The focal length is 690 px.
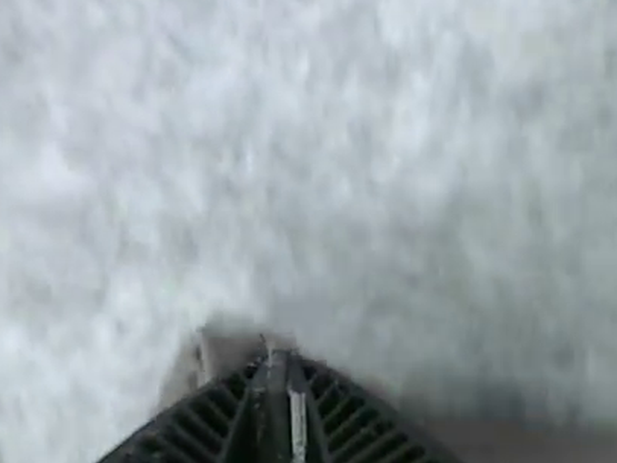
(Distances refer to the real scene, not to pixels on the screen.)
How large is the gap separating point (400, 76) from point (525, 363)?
5.3 centimetres

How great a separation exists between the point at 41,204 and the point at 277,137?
0.128ft

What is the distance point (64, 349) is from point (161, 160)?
3.8 centimetres

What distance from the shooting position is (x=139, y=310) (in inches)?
4.56

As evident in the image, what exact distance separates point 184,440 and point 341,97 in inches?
2.19

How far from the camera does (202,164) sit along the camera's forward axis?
0.355ft

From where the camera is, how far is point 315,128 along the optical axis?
0.348 ft

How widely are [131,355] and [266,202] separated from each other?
0.036 m

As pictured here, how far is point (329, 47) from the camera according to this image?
0.103 meters

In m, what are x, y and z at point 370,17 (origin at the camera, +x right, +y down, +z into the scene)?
(0.009, -0.031, 0.101)

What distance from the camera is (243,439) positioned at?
0.107m

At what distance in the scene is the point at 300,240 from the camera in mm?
112

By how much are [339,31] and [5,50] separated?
4.9 cm

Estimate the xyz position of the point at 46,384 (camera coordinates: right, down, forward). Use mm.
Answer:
(-45, 27, 120)

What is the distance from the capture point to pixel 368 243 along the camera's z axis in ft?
0.367

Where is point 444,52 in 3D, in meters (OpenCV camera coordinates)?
(0.020, -0.026, 0.102)

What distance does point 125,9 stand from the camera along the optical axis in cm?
10.2

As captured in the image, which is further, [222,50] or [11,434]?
[11,434]

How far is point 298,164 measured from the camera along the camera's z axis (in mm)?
108
